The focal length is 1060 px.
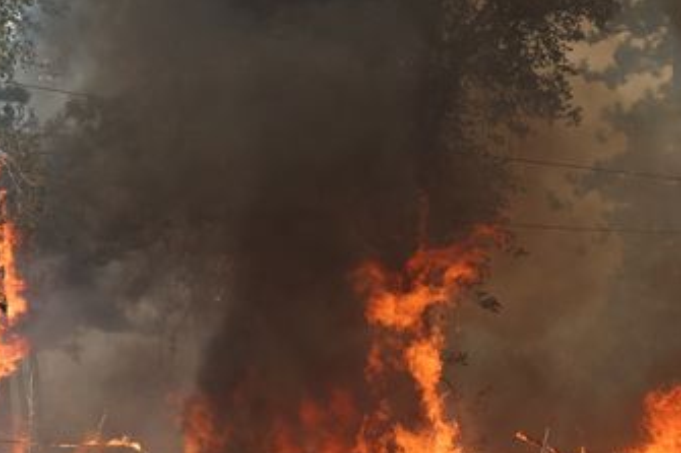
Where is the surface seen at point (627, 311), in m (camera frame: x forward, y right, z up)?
(27.39, 7.63, -2.28)

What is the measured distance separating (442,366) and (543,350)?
20.5ft

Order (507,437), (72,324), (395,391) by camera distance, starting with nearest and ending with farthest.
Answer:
(395,391), (507,437), (72,324)

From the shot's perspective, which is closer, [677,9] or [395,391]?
[395,391]

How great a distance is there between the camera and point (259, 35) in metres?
23.9

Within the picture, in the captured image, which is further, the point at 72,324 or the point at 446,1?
the point at 72,324

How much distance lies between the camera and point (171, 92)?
2403cm

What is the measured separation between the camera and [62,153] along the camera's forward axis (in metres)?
25.7

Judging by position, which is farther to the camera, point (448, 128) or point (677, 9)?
point (677, 9)

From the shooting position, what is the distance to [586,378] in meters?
25.7

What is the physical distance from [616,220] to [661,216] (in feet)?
5.14

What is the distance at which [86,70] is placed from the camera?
29.0 m

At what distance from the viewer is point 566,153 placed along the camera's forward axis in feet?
93.4

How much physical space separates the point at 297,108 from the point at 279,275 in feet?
12.0

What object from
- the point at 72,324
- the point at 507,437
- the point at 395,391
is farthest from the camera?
the point at 72,324

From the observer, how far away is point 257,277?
2233cm

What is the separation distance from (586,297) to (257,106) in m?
10.6

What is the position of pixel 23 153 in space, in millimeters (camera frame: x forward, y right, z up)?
(23511, -6581, 1535)

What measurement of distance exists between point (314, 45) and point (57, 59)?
9901mm

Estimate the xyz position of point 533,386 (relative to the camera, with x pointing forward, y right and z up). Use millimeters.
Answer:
(25546, 4746, -3954)

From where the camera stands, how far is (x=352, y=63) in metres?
23.2

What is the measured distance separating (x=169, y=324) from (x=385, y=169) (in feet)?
31.5

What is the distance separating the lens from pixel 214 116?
23.4 m
